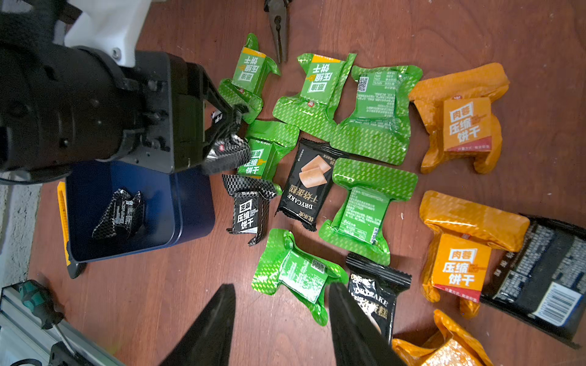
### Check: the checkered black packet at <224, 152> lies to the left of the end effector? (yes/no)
Yes.

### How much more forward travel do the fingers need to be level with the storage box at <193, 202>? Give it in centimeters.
13.2 centimeters.

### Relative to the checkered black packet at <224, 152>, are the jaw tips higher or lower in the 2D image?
Lower.

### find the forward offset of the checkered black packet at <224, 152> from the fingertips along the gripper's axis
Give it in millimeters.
146 millimeters.

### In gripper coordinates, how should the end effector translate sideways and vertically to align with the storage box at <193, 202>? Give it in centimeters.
Left: 10.4 centimeters; down: 3.5 centimeters.

